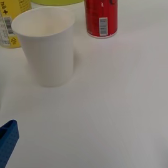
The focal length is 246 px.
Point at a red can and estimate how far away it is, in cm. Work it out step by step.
Position in the image: (101, 1)
Endpoints: (84, 1), (117, 1)
Size in pixels = 117 - 84 = 33 px
Actual size ~ 5.0 cm
Distance = focal length * actual size / size in pixels = 246 * 5.0 / 33 = 37.3 cm
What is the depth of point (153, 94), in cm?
29.6
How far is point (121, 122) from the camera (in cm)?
26.2
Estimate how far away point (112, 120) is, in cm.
26.4
